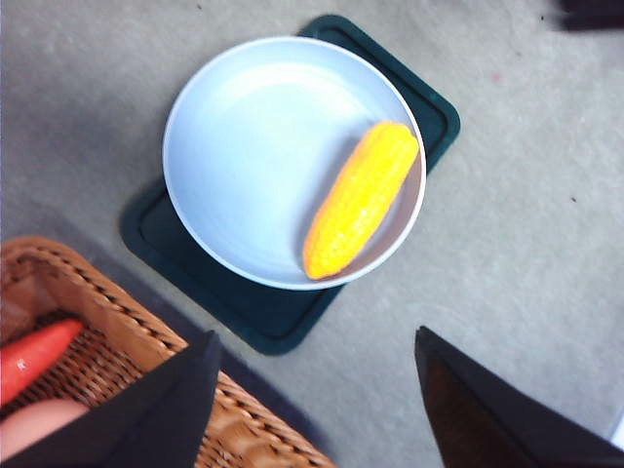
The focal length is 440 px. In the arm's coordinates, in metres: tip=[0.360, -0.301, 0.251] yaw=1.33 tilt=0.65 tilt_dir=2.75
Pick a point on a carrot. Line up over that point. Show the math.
Carrot: at (26, 356)
Spot straight below the gripper: (289, 354)
Offset right in the picture ≈ -0.165 m
Offset up in the picture ≈ 0.000 m
Picture right, in the arm's axes = (cos(yaw), sin(yaw)) = (cos(1.33), sin(1.33)) = (0.238, 0.971)
Picture up, in the arm's axes = (-sin(yaw), cos(yaw)) = (-0.971, 0.238)
Move = offset right × picture right + offset up × picture up = -0.165 × (0.238, 0.971) + 0.000 × (-0.971, 0.238) = (-0.039, -0.160) m
Target = tip + move = (0.360, -0.301) + (-0.039, -0.160) = (0.321, -0.461) m
Distance to move = √((-0.039)² + (-0.160)²) = 0.165 m
Lined up before the move (within 0.02 m)? 0.165 ≥ 0.02, so no
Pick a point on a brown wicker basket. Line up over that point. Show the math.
Brown wicker basket: at (124, 341)
Spot straight below the gripper: (289, 354)
Offset right in the picture ≈ -0.110 m
Offset up in the picture ≈ 0.008 m
Picture right, in the arm's axes = (cos(yaw), sin(yaw)) = (cos(1.33), sin(1.33)) = (0.238, 0.971)
Picture up, in the arm's axes = (-sin(yaw), cos(yaw)) = (-0.971, 0.238)
Move = offset right × picture right + offset up × picture up = -0.110 × (0.238, 0.971) + 0.008 × (-0.971, 0.238) = (-0.034, -0.105) m
Target = tip + move = (0.360, -0.301) + (-0.034, -0.105) = (0.326, -0.406) m
Distance to move = √((-0.034)² + (-0.105)²) = 0.110 m
Lined up before the move (within 0.02 m)? 0.110 ≥ 0.02, so no
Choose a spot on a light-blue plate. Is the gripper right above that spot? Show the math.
Light-blue plate: at (265, 126)
Spot straight below the gripper: (289, 354)
Offset right in the picture ≈ -0.023 m
Offset up in the picture ≈ 0.186 m
Picture right, in the arm's axes = (cos(yaw), sin(yaw)) = (cos(1.33), sin(1.33)) = (0.238, 0.971)
Picture up, in the arm's axes = (-sin(yaw), cos(yaw)) = (-0.971, 0.238)
Move = offset right × picture right + offset up × picture up = -0.023 × (0.238, 0.971) + 0.186 × (-0.971, 0.238) = (-0.186, 0.022) m
Target = tip + move = (0.360, -0.301) + (-0.186, 0.022) = (0.174, -0.279) m
Distance to move = √((-0.186)² + 0.022²) = 0.187 m
Lined up (within 0.02 m)? 0.187 ≥ 0.02, so no
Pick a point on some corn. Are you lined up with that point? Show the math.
Corn: at (369, 180)
Spot straight below the gripper: (289, 354)
Offset right in the picture ≈ 0.057 m
Offset up in the picture ≈ 0.125 m
Picture right, in the arm's axes = (cos(yaw), sin(yaw)) = (cos(1.33), sin(1.33)) = (0.238, 0.971)
Picture up, in the arm's axes = (-sin(yaw), cos(yaw)) = (-0.971, 0.238)
Move = offset right × picture right + offset up × picture up = 0.057 × (0.238, 0.971) + 0.125 × (-0.971, 0.238) = (-0.108, 0.085) m
Target = tip + move = (0.360, -0.301) + (-0.108, 0.085) = (0.252, -0.216) m
Distance to move = √((-0.108)² + 0.085²) = 0.137 m
Lined up (within 0.02 m)? 0.137 ≥ 0.02, so no
